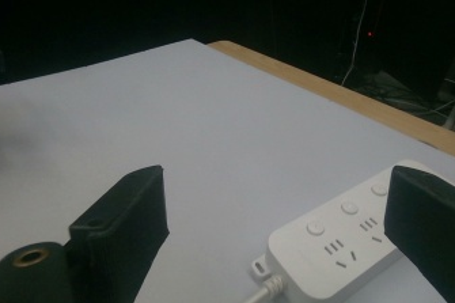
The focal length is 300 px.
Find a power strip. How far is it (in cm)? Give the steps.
Position in the image: (332, 249)
Opposite edges: (316, 208), (360, 287)
Span in pixels = sqrt((360 - 316)**2 + (287 - 208)**2) = 90 px
Real span ~ 7.1 cm
Distance from the camera = focal length * real span / span in pixels = 300 * 7.1 / 90 = 23.7 cm
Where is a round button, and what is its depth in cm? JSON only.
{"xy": [349, 207], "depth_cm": 26.3}
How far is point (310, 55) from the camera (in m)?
1.556
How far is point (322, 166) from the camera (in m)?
0.356
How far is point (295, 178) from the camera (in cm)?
33.9
